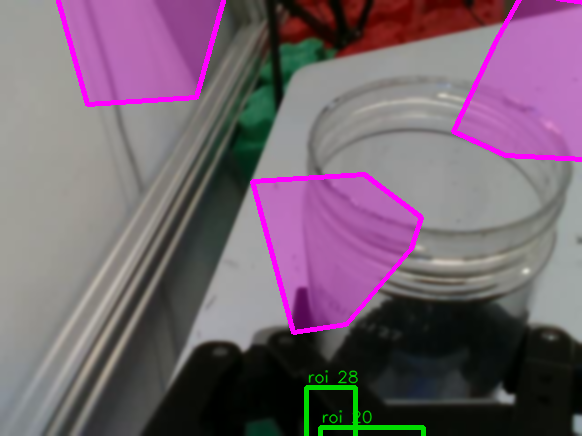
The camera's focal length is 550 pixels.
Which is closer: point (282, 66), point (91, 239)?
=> Depth-wise, of point (282, 66) and point (91, 239), the nearer is point (91, 239).
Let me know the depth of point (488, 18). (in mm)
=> The distance from the camera to point (488, 18) is 912 millimetres.
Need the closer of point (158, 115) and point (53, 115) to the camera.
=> Between point (53, 115) and point (158, 115), the nearer to the camera turns out to be point (53, 115).
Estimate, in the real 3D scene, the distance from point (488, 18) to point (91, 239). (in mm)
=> Point (488, 18) and point (91, 239) sit about 711 millimetres from each other.
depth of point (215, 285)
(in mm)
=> In this image, the depth of point (215, 285) is roughly 588 millimetres.
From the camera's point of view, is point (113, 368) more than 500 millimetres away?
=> yes
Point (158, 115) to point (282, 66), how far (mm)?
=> From point (158, 115) to point (282, 66) it is 273 millimetres.
